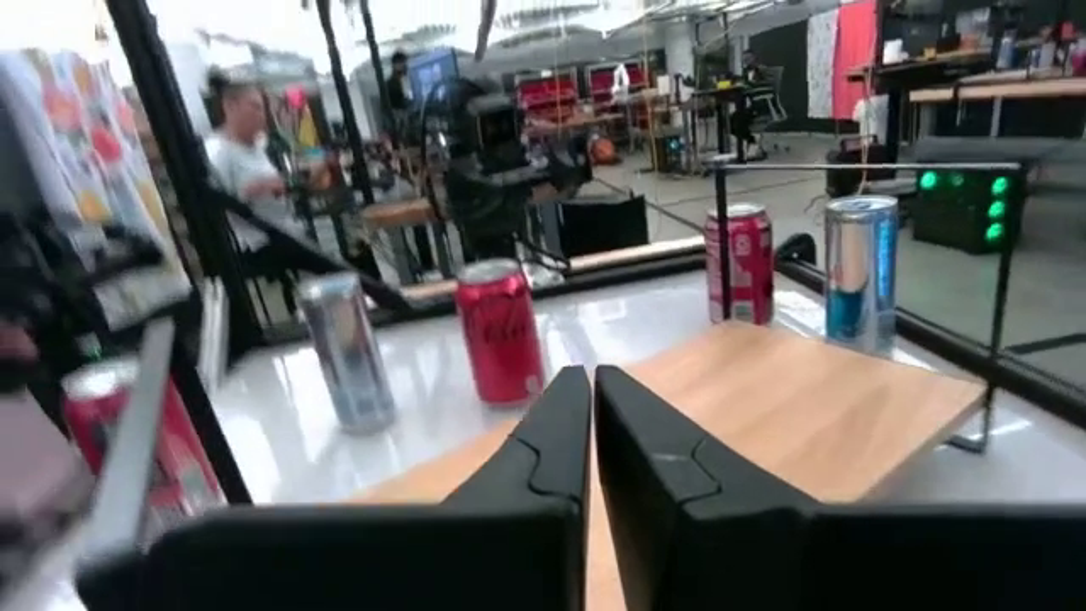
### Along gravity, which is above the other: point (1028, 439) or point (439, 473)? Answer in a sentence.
The one that's higher is point (439, 473).

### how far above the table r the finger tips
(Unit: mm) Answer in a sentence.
To bring its tips level with the table, the hand must descend 195 mm.

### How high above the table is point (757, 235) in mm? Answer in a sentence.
Point (757, 235) is 101 mm above the table.

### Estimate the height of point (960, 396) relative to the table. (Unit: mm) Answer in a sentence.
Relative to the table, the height of point (960, 396) is 47 mm.

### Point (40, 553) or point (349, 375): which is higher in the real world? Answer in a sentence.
The one that's higher is point (349, 375).

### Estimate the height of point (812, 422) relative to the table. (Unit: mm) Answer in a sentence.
Point (812, 422) is 47 mm above the table.

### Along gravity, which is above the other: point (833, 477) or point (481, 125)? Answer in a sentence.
The one that's higher is point (481, 125).

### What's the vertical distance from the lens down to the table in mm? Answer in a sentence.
The camera is 250 mm above the table.

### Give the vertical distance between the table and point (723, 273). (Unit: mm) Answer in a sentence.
Measured up from the table, point (723, 273) is at 64 mm.

